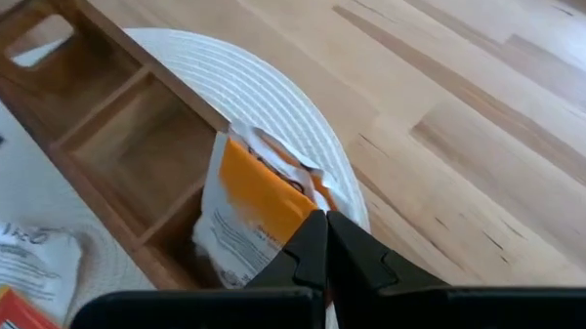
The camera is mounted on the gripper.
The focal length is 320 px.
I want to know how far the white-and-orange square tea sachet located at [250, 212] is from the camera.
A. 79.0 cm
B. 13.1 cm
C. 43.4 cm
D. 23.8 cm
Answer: B
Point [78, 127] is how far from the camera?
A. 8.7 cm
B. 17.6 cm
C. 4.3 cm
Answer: B
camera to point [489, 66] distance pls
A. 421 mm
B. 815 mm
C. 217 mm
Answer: C
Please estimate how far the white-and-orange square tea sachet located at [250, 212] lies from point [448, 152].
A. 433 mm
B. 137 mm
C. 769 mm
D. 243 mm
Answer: B
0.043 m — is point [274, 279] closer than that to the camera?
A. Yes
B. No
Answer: B
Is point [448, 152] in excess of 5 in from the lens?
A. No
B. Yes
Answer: B
